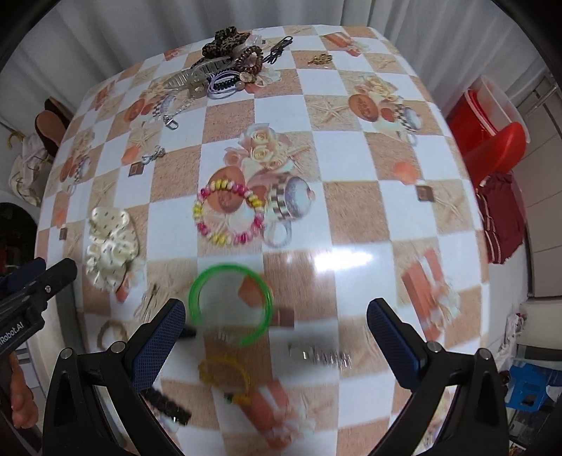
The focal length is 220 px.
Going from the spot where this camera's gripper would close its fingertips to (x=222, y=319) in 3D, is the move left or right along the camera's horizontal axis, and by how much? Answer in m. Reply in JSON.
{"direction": "left", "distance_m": 0.051}

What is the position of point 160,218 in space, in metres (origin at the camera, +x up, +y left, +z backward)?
(0.023, 0.126, -0.213)

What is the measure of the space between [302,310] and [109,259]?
0.656ft

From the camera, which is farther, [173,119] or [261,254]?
[173,119]

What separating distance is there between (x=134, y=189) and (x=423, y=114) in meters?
0.404

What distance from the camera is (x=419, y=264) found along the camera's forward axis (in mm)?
187

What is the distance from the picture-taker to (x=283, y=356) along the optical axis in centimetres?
18.1

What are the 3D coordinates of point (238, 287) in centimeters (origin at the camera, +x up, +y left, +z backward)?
(-4.4, 3.4, -19.5)

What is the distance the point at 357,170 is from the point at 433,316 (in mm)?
180

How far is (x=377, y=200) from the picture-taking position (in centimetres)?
20.3

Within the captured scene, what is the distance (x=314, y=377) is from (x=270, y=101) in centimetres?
31.6

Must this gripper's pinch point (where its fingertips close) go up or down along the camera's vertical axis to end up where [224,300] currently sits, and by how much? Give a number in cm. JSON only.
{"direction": "down", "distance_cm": 2.1}

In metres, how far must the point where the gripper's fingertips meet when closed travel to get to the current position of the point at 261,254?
0.075

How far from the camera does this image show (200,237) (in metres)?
0.206

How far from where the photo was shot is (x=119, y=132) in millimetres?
247

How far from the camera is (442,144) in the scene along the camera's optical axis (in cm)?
20.4

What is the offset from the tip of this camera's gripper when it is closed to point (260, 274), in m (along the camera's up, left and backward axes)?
(0.004, 0.015, -0.067)

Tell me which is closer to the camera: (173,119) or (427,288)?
(427,288)

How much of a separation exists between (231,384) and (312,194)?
8.16 inches

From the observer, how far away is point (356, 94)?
9.13 inches

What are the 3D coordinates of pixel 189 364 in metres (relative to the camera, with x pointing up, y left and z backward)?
(-0.129, 0.088, -0.182)

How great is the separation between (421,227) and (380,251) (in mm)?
60

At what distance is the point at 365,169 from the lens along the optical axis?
210 mm

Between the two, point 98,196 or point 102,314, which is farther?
point 98,196

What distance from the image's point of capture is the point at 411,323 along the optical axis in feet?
0.581
